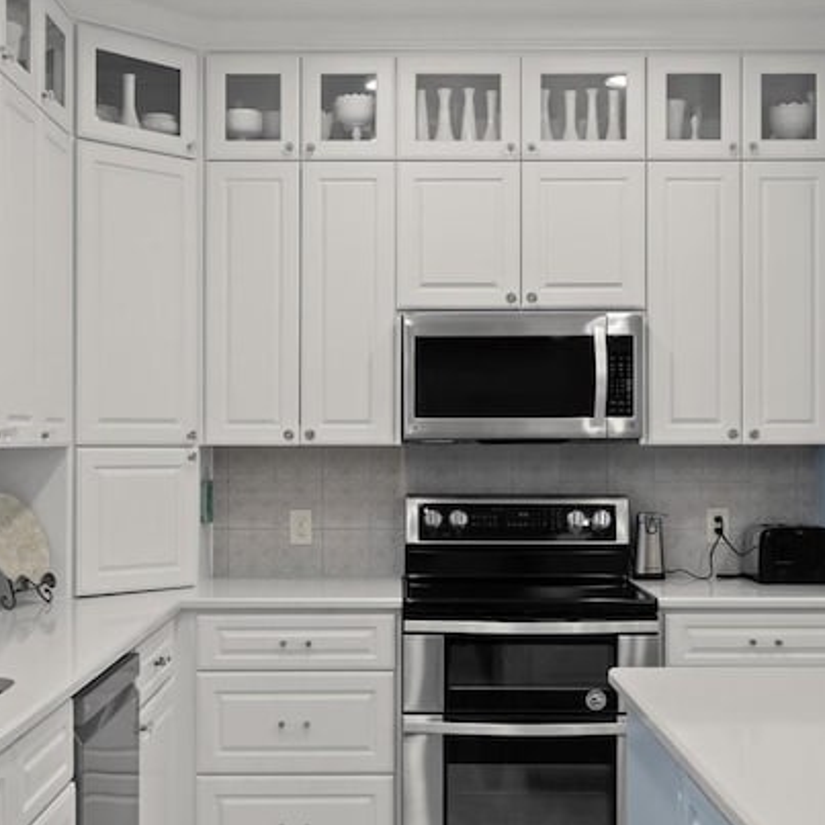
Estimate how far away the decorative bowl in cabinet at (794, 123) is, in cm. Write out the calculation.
Endpoints: (769, 120), (814, 120)
True size ~ 14.8 cm
Size in the image = 814 - 769 = 45 px
Focal length ~ 1140 px
Distance = focal length * true size / size in the image = 1140 * 14.8 / 45 = 374.9 cm
